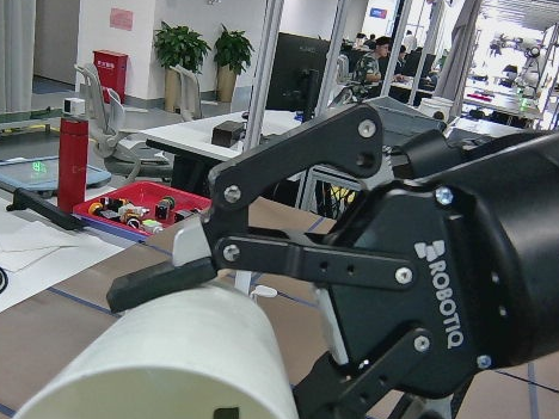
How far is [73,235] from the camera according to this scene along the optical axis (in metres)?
1.196

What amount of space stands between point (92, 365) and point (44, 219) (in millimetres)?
1197

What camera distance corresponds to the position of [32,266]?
1041 millimetres

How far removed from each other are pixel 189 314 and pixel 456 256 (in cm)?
9.3

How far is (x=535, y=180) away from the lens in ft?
0.604

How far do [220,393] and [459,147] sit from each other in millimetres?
127

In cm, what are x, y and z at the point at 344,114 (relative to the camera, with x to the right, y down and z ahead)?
(2.1, -3.1, 18.3)

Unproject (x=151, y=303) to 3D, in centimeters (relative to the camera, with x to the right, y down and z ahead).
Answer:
(-4.3, 3.1, 18.1)

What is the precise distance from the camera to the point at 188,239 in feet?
0.598

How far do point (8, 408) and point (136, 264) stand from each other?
1.308 feet

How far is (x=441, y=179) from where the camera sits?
194 mm

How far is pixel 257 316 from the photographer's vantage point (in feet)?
0.639

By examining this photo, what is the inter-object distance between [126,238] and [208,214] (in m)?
1.077

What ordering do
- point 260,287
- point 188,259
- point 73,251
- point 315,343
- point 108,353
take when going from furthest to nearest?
1. point 73,251
2. point 260,287
3. point 315,343
4. point 188,259
5. point 108,353

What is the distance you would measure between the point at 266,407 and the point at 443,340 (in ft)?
0.296

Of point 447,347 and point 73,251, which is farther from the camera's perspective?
point 73,251

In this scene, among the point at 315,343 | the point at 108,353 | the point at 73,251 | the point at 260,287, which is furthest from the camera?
the point at 73,251

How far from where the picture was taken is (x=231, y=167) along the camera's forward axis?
0.178m

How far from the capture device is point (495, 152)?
0.692 feet

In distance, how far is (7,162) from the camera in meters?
1.473

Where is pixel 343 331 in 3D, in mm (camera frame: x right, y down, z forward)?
(22, 42, 191)

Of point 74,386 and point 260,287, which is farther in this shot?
point 260,287

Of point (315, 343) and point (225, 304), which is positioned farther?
point (315, 343)
